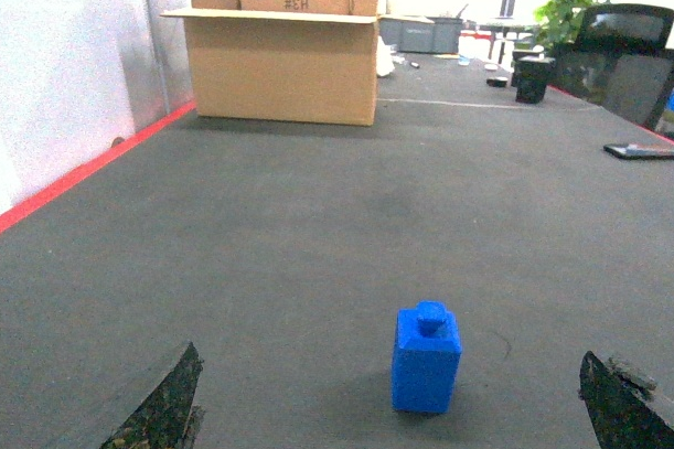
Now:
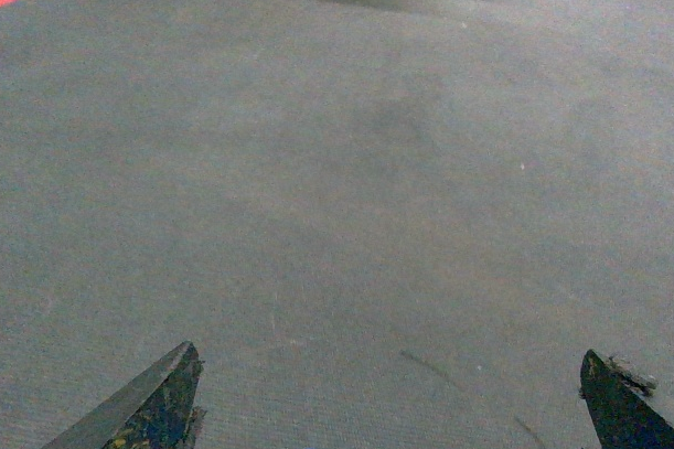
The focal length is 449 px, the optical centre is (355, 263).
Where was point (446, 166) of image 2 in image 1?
[428, 225]
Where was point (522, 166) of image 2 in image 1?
[474, 220]
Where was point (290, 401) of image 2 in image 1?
[374, 331]
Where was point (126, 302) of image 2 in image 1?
[272, 301]
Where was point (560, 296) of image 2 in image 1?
[506, 279]
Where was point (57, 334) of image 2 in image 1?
[244, 316]
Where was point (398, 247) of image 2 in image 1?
[411, 266]
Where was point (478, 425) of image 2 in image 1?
[470, 332]
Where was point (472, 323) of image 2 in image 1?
[459, 294]
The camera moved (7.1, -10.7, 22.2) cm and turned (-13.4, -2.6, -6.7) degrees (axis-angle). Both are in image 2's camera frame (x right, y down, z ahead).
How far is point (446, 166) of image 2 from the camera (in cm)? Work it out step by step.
In image 1: (428, 225)
Lens distortion: small
Without the rotation = (428, 225) rotated by (13.4, 2.6, 6.7) degrees = (464, 125)
Parallax in y = 125 - 166 = -41 px
Pixels from centre = 125 - 263 = -138 px
Depth = (focal length * move down - pixels from centre * move ahead) / parallax = (449 * (-10.7) - (-138) * 22.2) / (-41) = (-4804.3 - (-3063.6)) / (-41) = -1740.7 / (-41) = 42.5 cm
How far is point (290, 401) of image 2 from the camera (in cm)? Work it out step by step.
In image 1: (374, 331)
Lens distortion: small
Without the rotation = (374, 331) rotated by (13.4, 2.6, 6.7) degrees = (392, 229)
Parallax in y = 229 - 401 = -172 px
Pixels from centre = 229 - 263 = -34 px
Depth = (focal length * move down - pixels from centre * move ahead) / parallax = (449 * (-10.7) - (-34) * 22.2) / (-172) = (-4804.3 - (-754.8)) / (-172) = -4049.5 / (-172) = 23.5 cm
